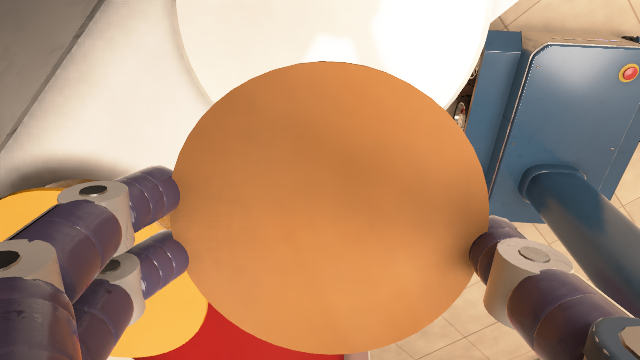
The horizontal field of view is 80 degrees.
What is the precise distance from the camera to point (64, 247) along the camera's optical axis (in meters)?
0.08

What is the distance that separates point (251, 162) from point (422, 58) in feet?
0.96

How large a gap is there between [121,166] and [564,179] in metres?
1.10

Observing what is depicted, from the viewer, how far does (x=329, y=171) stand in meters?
0.11

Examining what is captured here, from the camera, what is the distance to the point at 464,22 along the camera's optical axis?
0.34 m

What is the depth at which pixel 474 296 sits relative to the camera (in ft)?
5.89

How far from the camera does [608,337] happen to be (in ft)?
0.24

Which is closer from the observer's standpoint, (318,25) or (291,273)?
(291,273)

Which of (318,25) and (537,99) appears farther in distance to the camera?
(537,99)

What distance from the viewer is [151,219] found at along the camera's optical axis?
0.365ft

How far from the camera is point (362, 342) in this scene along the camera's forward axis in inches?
5.25

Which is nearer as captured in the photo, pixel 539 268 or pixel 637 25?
pixel 539 268

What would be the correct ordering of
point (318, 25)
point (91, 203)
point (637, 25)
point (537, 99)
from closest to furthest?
point (91, 203)
point (318, 25)
point (537, 99)
point (637, 25)

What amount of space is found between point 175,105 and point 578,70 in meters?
1.03

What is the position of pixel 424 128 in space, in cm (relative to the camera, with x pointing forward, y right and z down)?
(10.8, 3.0, -1.5)

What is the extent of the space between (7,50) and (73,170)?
23.0 cm

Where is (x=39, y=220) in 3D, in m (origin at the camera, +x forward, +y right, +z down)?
(0.084, -0.062, 0.009)

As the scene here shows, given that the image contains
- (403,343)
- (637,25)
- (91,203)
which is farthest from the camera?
(403,343)

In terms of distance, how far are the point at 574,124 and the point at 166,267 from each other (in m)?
1.22

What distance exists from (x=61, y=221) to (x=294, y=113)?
2.45 inches

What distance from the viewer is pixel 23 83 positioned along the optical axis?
1.094ft

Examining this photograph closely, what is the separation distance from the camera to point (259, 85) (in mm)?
107

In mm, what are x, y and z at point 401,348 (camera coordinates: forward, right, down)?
(2019, 432, 893)
